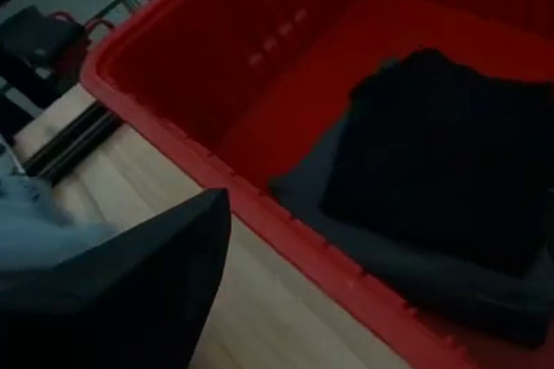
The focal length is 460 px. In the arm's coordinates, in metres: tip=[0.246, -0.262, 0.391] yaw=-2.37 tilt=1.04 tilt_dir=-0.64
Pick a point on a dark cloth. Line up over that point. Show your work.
Dark cloth: pixel (463, 139)
Where the gripper would land: (455, 354)
Offset right in the image ~ 0.027 m
Offset up in the image ~ 0.222 m
Image right, in the arm's axes = (cos(yaw), sin(yaw)) = (cos(-2.37), sin(-2.37)) = (-0.717, -0.697)
Image up, in the arm's axes = (-sin(yaw), cos(yaw)) = (0.697, -0.717)
Move = offset right * image right + offset up * image up = 0.027 * (-0.717, -0.697) + 0.222 * (0.697, -0.717) = (0.135, -0.178) m
Target = tip + move = (0.246, -0.262) + (0.135, -0.178) = (0.381, -0.440) m
Distance to move = sqrt(0.135**2 + (-0.178)**2) = 0.223 m
Lined up to begin with (within 0.02 m)? 0.223 >= 0.02, so no
